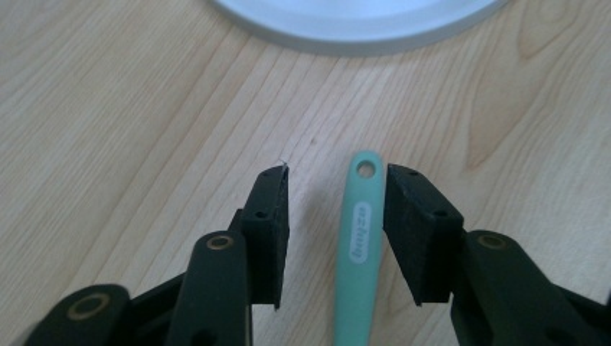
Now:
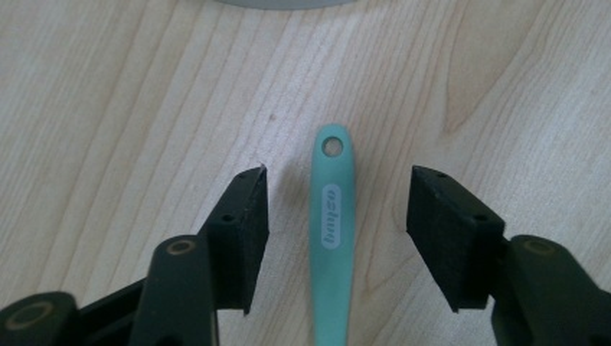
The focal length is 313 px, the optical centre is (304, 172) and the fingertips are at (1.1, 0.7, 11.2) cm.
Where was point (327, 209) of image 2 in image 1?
[357, 225]
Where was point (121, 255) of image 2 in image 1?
[157, 254]
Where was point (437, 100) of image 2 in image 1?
[460, 138]
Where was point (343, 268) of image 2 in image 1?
[368, 284]
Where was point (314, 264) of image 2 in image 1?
[340, 277]
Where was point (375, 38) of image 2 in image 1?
[408, 84]
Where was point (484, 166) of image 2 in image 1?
[505, 201]
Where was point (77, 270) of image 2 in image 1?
[113, 265]
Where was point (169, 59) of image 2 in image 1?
[231, 87]
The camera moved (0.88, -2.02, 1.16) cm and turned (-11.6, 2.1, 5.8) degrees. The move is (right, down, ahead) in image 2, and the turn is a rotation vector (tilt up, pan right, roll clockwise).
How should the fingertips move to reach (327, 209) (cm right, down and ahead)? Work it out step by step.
Match in image 1: (357, 225)
Lens distortion: small
Without the rotation = (357, 225) rotated by (11.6, -2.1, -5.8) degrees = (347, 156)
Parallax in y = 156 - 209 = -53 px
Pixels from centre = 156 - 172 = -16 px
Depth = (focal length * move down - pixels from centre * move ahead) / parallax = (313 * (-2.02) - (-16) * 1.16) / (-53) = (-632.26 - (-18.56)) / (-53) = -613.7 / (-53) = 11.6 cm
Right of the camera = (x - centre x) * depth / focal length = (327 - 304) * 11.6 / 313 = 0.9 cm
Down from the camera = (y - centre y) * depth / focal length = (209 - 172) * 11.6 / 313 = 1.4 cm
Offset = (right, down, depth) - fingertips = (0.9, 1.4, 11.6) - (1.1, 0.7, 11.2) = (-0.2, 0.7, 0.4) cm
Would the fingertips close on that exact spot? yes
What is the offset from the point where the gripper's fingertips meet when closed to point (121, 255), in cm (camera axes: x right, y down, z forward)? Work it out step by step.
Match in image 1: (157, 254)
Lens distortion: small
Without the rotation = (157, 254) rotated by (11.6, -2.1, -5.8) degrees = (154, 204)
Parallax in y = 204 - 255 = -51 px
Pixels from centre = 204 - 172 = 32 px
Depth = (focal length * move down - pixels from centre * move ahead) / parallax = (313 * (-2.02) - 32 * 1.16) / (-51) = (-632.26 - 37.12) / (-51) = -669.38 / (-51) = 13.1 cm
Right of the camera = (x - centre x) * depth / focal length = (121 - 304) * 13.1 / 313 = -7.7 cm
Down from the camera = (y - centre y) * depth / focal length = (255 - 172) * 13.1 / 313 = 3.5 cm
Offset = (right, down, depth) - fingertips = (-7.7, 3.5, 13.1) - (1.1, 0.7, 11.2) = (-8.8, 2.8, 1.9) cm
Would the fingertips close on that exact spot? no
